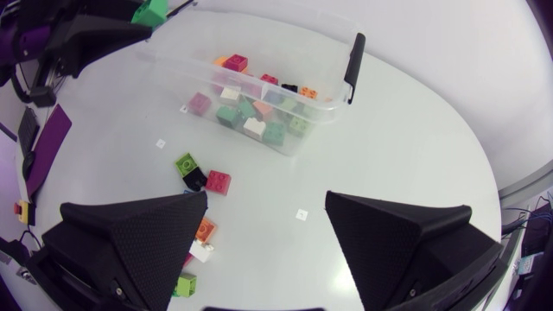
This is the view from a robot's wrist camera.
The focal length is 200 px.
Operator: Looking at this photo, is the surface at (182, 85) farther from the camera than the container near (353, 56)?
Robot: Yes
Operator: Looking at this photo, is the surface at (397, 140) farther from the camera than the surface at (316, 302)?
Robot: Yes
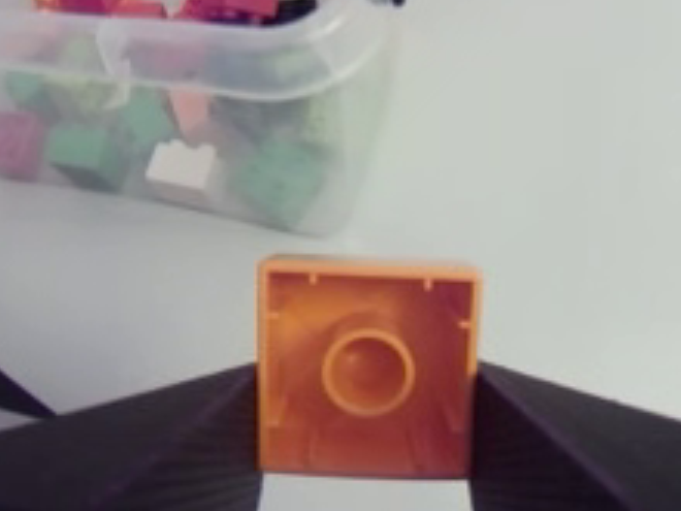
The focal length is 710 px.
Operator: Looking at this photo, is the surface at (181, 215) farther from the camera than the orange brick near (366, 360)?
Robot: Yes
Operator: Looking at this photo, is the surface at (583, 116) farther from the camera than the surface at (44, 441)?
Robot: Yes
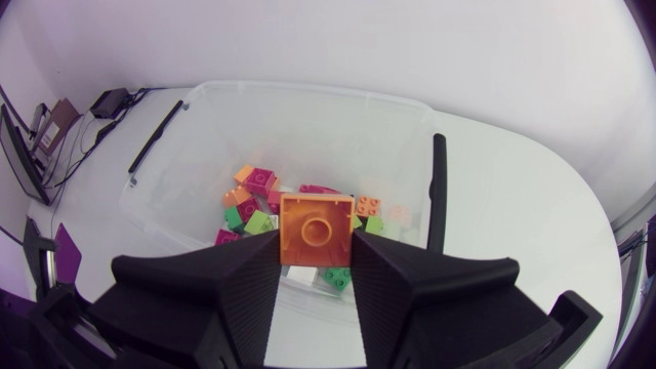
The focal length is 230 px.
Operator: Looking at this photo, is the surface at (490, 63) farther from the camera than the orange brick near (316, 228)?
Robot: Yes
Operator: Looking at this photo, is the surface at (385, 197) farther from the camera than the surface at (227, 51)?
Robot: No
